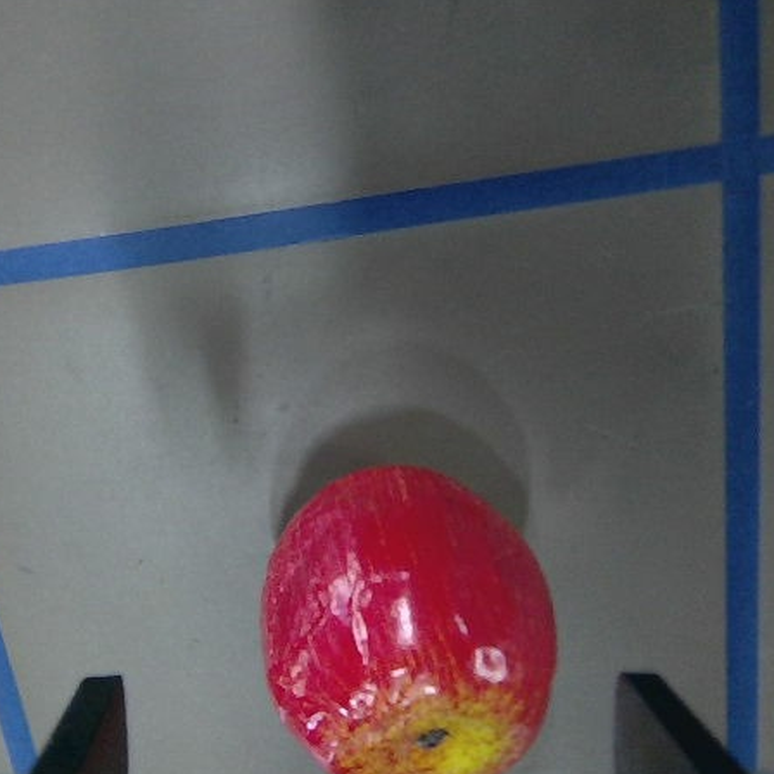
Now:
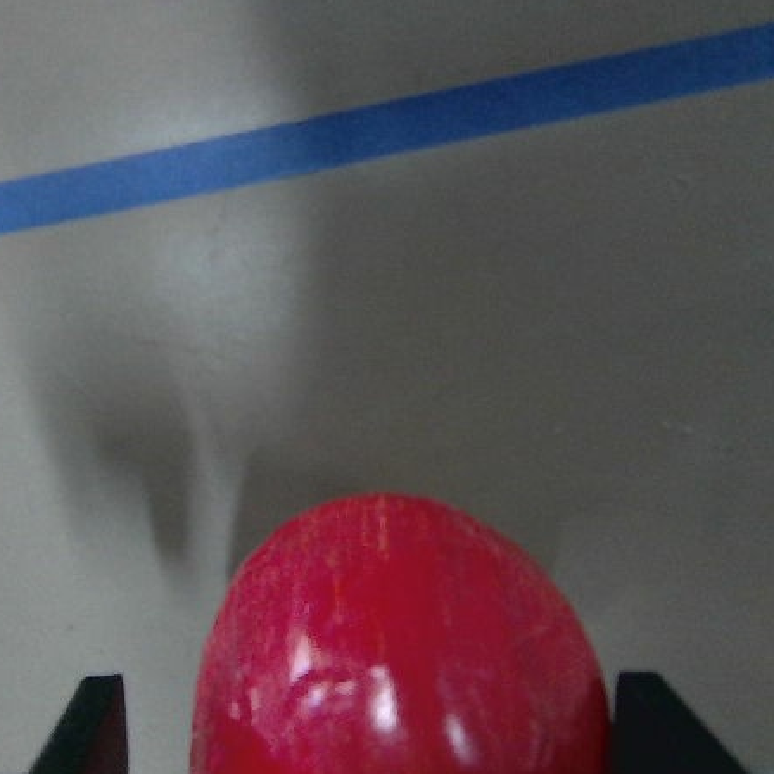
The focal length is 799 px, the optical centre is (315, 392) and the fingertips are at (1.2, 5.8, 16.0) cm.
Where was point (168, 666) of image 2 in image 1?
[215, 592]
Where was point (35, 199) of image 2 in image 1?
[140, 247]
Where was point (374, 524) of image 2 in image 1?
[396, 484]
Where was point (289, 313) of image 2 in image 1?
[322, 336]
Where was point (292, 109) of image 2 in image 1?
[331, 194]
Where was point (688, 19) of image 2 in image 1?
[612, 147]
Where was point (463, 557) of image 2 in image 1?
[458, 505]
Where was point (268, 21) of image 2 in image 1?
[318, 134]
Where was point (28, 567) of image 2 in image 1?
[112, 515]
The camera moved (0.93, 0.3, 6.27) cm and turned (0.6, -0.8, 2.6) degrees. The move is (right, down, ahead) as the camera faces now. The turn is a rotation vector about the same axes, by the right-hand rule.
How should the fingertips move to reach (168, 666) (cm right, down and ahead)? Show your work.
Match in image 1: (215, 592)
Lens distortion: small
With the camera's turn undone = (215, 592) rotated by (-0.6, 0.8, -2.6) degrees = (235, 605)
Shift in x = 235 - 168 = 67 px
Pixels from centre = 235 - 315 = -80 px
Depth = (focal length * move right - pixels from centre * move ahead) / shift = (799 * 0.93 - (-80) * 6.27) / 67 = (743.07 - (-501.6)) / 67 = 1244.67 / 67 = 18.6 cm
Right of the camera = (x - centre x) * depth / focal length = (168 - 315) * 18.6 / 799 = -3.4 cm
Down from the camera = (y - centre y) * depth / focal length = (666 - 392) * 18.6 / 799 = 6.4 cm
Offset = (right, down, depth) - fingertips = (-3.4, 6.4, 18.6) - (1.2, 5.8, 16.0) = (-4.6, 0.6, 2.6) cm
Between the fingers? no
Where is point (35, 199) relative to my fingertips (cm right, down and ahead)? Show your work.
Match in image 1: (140, 247)
Lens distortion: small
With the camera's turn undone = (140, 247) rotated by (-0.6, 0.8, -2.6) degrees = (146, 264)
Shift in x = 146 - 35 = 111 px
Pixels from centre = 146 - 315 = -169 px
Depth = (focal length * move right - pixels from centre * move ahead) / shift = (799 * 0.93 - (-169) * 6.27) / 111 = (743.07 - (-1059.63)) / 111 = 1802.7 / 111 = 16.2 cm
Right of the camera = (x - centre x) * depth / focal length = (35 - 315) * 16.2 / 799 = -5.7 cm
Down from the camera = (y - centre y) * depth / focal length = (199 - 392) * 16.2 / 799 = -3.9 cm
Offset = (right, down, depth) - fingertips = (-5.7, -3.9, 16.2) - (1.2, 5.8, 16.0) = (-6.9, -9.7, 0.2) cm
Between the fingers? no
